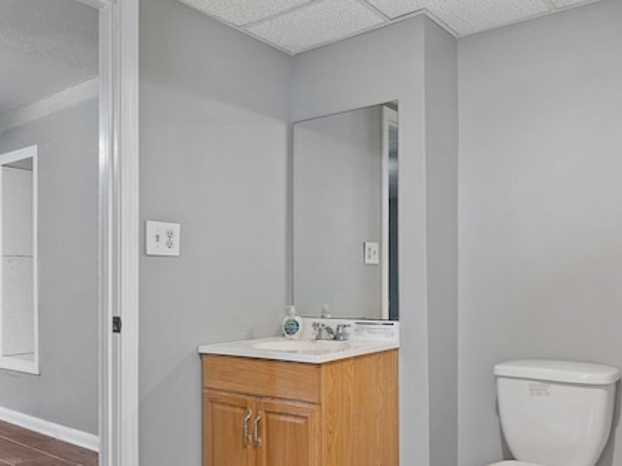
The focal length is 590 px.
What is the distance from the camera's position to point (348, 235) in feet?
8.92

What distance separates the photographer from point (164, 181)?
2255 mm

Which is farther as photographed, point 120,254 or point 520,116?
point 520,116

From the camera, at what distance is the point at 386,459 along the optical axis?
7.67 feet

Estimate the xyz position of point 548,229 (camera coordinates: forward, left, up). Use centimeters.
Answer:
(244, -99, 1)

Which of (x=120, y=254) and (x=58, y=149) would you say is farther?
(x=58, y=149)

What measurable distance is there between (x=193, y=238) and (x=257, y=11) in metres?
0.96

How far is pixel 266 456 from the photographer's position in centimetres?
214

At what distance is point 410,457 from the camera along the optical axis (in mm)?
2400

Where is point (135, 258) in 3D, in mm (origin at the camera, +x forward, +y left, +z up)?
(2105, 623, -93)

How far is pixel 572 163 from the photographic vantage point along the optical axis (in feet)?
7.88

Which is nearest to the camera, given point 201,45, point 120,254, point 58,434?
point 120,254

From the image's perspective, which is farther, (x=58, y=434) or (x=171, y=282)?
(x=58, y=434)

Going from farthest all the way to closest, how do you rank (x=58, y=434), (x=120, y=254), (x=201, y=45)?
(x=58, y=434)
(x=201, y=45)
(x=120, y=254)

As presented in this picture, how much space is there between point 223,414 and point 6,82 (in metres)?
2.80

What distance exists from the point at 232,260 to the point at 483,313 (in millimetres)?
1127

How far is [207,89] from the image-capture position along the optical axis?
2.46 meters

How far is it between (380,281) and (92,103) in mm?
2288

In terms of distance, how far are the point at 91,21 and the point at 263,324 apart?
5.45 feet

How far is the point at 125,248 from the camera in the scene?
208cm

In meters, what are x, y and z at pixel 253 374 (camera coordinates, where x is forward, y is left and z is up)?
(2.20, 0.22, -0.53)

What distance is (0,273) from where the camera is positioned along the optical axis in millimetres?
4581

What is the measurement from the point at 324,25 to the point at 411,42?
1.27 feet
